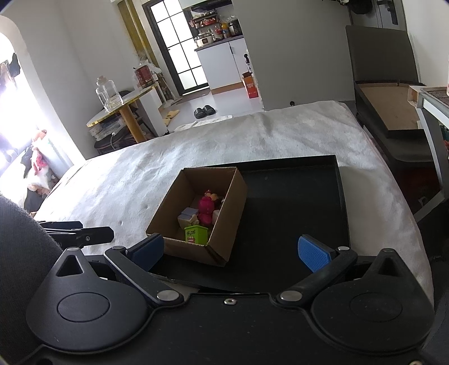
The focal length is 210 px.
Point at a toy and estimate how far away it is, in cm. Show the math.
Position in the image: (187, 218)
Edge pixels: (177, 220), (197, 214)
Apparent size = √((197 − 177)² + (220 − 214)²) = 21 px
Physical size ≈ 4.5 cm
Distance = focal length × physical size / apparent size = 210 × 4.5 / 21 = 45.0 cm
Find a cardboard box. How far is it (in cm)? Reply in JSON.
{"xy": [170, 207], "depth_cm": 44.2}
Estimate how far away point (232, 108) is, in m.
2.134
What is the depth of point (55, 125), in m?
1.294
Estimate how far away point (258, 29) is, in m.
1.217
